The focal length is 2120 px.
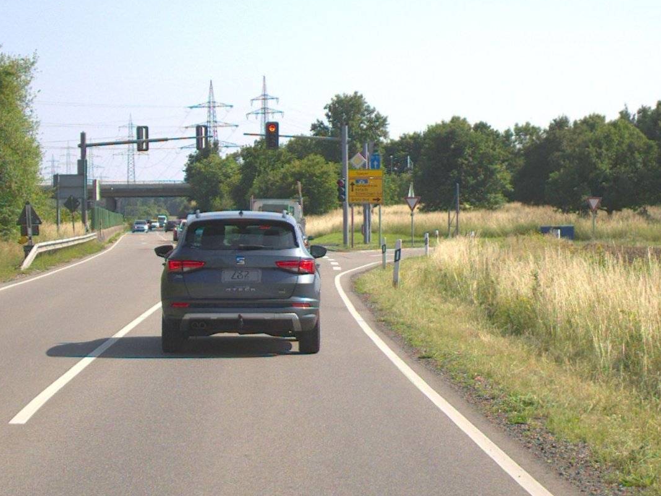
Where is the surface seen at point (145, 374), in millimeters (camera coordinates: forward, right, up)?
(20283, -1771, -1204)

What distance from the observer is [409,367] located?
853 inches

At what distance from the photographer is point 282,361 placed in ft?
73.4

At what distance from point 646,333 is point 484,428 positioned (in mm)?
7319

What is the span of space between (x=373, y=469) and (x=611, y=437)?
2529 millimetres

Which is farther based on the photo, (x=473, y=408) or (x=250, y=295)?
(x=250, y=295)

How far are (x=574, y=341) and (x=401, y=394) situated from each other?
844cm

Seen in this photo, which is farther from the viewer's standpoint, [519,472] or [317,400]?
[317,400]

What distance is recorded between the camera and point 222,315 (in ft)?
74.3

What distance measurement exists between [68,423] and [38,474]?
3.00m

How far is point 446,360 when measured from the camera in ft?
75.2

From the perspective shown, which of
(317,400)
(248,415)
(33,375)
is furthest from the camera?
(33,375)

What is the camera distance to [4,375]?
19933 millimetres

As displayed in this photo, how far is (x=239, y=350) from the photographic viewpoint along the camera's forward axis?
24021mm

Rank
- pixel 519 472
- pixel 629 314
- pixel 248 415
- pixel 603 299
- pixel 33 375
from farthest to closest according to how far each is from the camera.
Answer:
pixel 603 299, pixel 629 314, pixel 33 375, pixel 248 415, pixel 519 472

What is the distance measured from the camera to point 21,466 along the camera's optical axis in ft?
42.1

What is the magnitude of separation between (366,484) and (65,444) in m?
2.73

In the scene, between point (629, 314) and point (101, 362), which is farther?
point (629, 314)

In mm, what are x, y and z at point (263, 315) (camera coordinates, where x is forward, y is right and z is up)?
(22686, -713, -720)

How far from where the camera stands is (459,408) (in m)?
17.0

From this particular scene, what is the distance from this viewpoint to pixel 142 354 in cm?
2308

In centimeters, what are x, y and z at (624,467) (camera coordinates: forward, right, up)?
(1311, 181, -135)

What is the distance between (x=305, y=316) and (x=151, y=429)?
7808 mm
